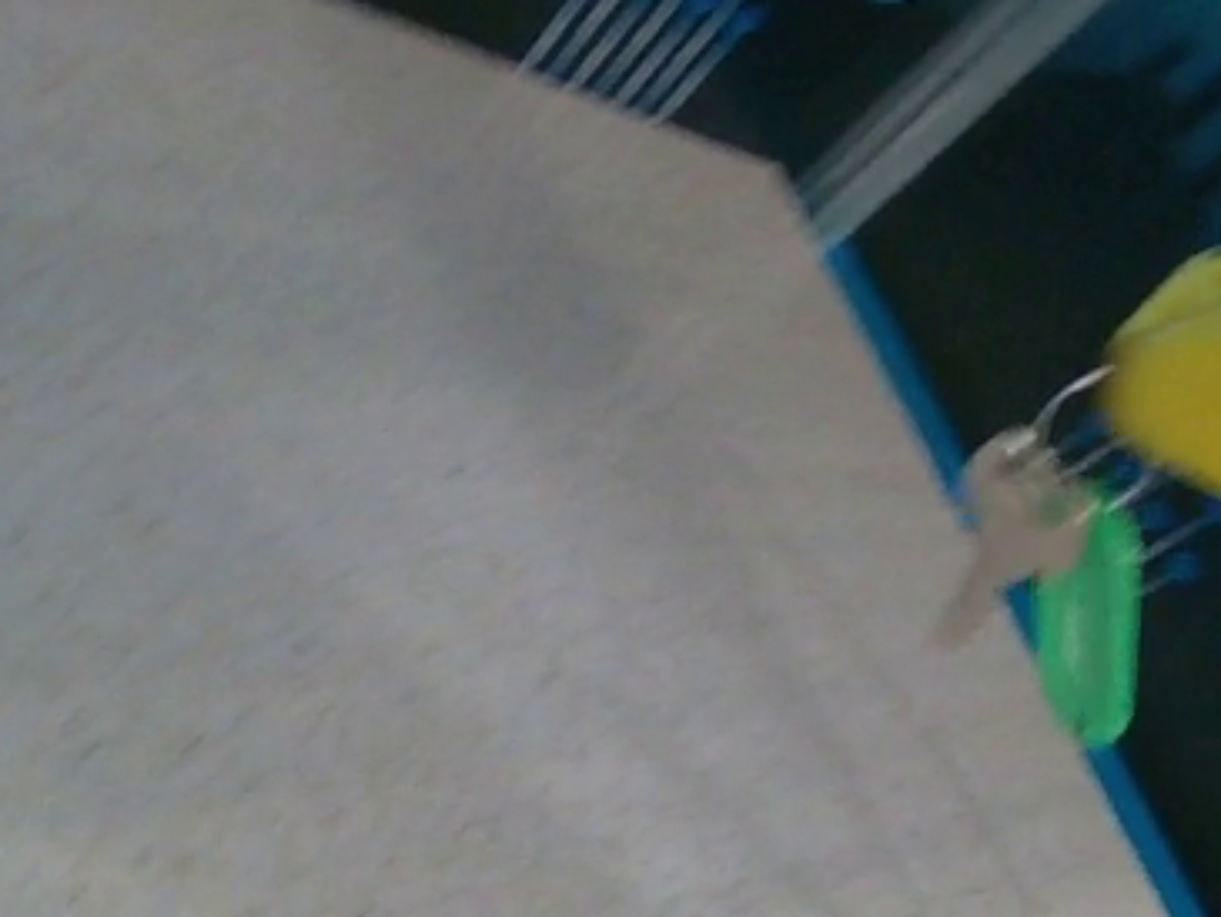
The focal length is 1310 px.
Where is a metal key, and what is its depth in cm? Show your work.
Position in the image: (1028, 503)
Edges: (974, 536), (1079, 557)
Size in pixels = √((1079 − 974)² + (557 − 536)²) = 107 px
Physical size ≈ 1.8 cm
Depth = focal length × physical size / size in pixels = 1310 × 1.8 / 107 = 22.0 cm
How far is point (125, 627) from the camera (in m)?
0.392
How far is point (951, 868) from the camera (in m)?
0.628
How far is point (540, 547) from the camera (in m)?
0.541
